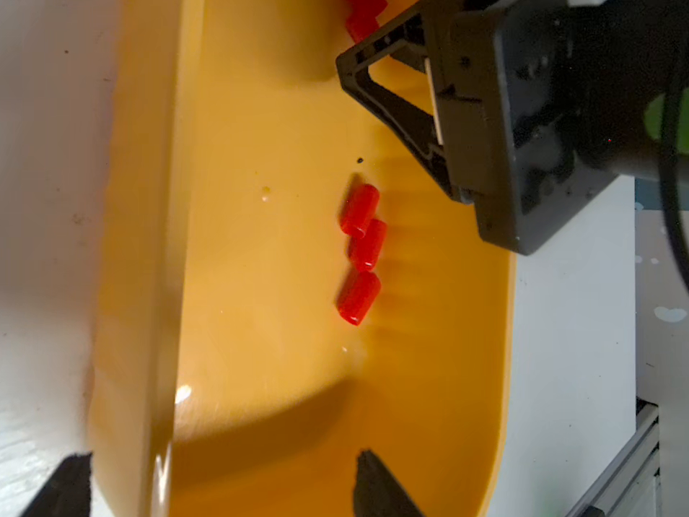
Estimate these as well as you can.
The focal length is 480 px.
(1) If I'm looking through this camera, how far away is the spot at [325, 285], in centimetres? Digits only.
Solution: 22.1
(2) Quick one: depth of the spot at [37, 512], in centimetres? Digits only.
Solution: 7.2
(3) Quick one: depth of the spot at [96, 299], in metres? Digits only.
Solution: 0.146
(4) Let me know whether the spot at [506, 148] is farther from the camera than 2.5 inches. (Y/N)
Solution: Y
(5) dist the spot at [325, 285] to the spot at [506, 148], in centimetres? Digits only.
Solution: 10.6
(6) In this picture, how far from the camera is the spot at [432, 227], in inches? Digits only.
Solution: 9.0
